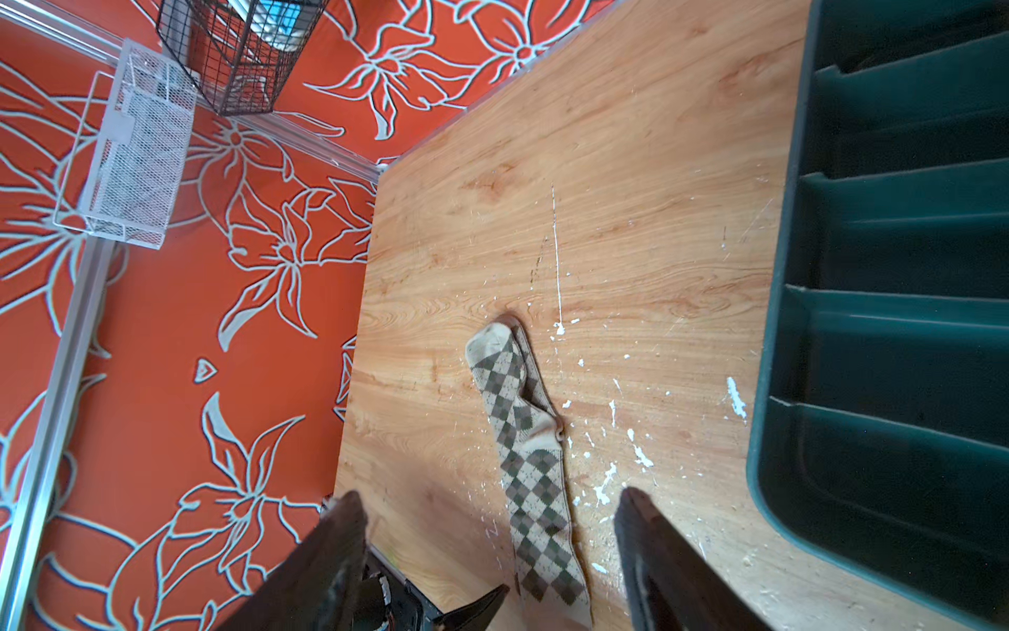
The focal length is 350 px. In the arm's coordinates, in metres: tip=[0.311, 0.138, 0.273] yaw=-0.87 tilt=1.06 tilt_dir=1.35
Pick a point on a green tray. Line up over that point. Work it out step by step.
Green tray: at (884, 338)
Where the gripper would land: (744, 452)
Error right in the image ≈ 0.086 m
Error up in the image ≈ 0.065 m
Image right, in the arm's axes = (cos(yaw), sin(yaw)) = (cos(-0.87), sin(-0.87)) = (0.645, -0.764)
Image up, in the arm's axes = (-sin(yaw), cos(yaw)) = (0.764, 0.645)
Move = error right × image right + error up × image up = 0.086 × (0.645, -0.764) + 0.065 × (0.764, 0.645) = (0.105, -0.024) m
New position = tip + move = (0.311, 0.138) + (0.105, -0.024) = (0.416, 0.114) m
Length of the move = √(0.105² + (-0.024)²) = 0.108 m
Lined up already (within 0.02 m)? 0.108 ≥ 0.02, so no
